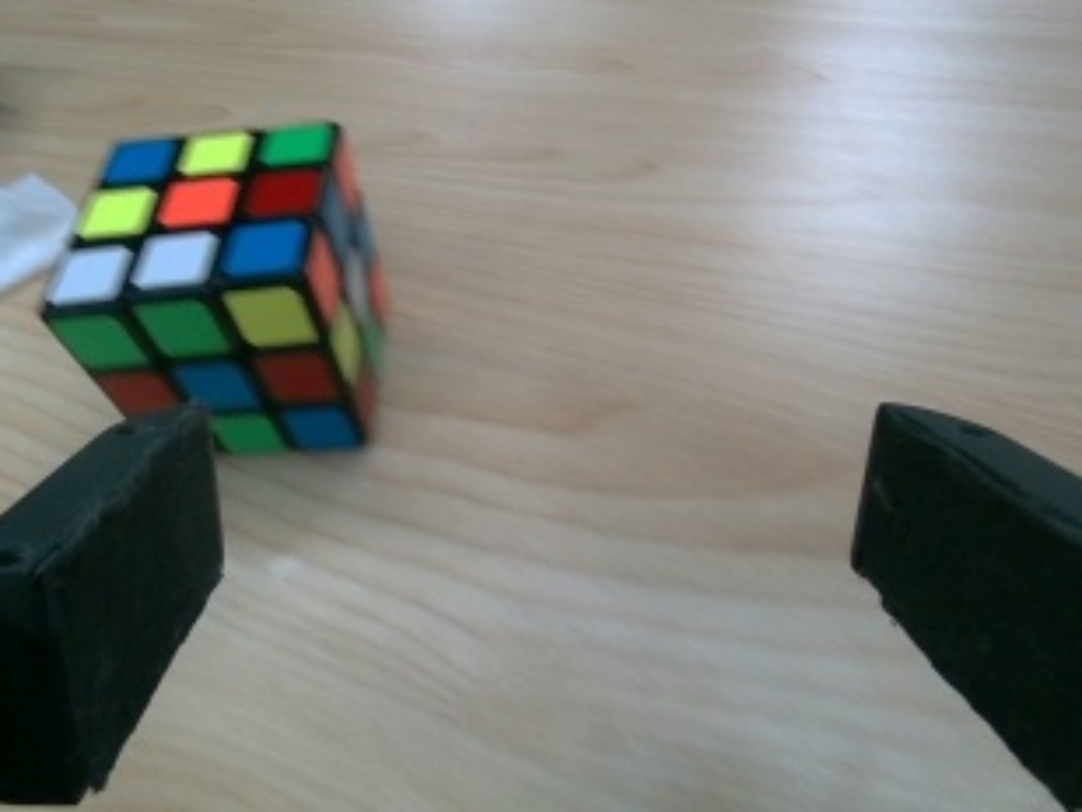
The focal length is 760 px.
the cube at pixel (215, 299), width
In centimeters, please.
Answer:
approximately 7.9 centimetres
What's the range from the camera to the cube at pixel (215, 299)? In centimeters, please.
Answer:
approximately 14.9 centimetres
